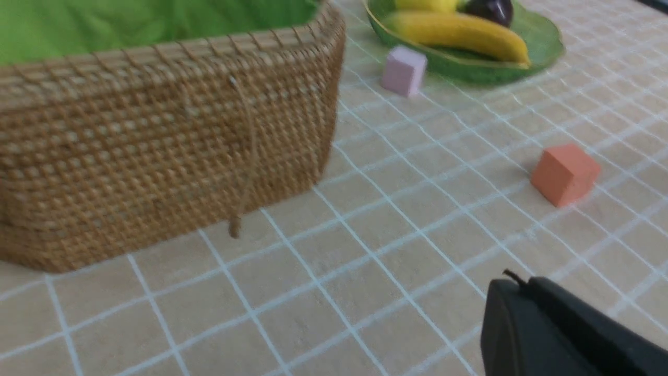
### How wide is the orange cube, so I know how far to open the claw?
Approximately 2.2 inches.

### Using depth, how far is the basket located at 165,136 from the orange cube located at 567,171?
Approximately 12.9 inches.

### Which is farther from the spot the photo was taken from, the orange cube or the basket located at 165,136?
The orange cube.

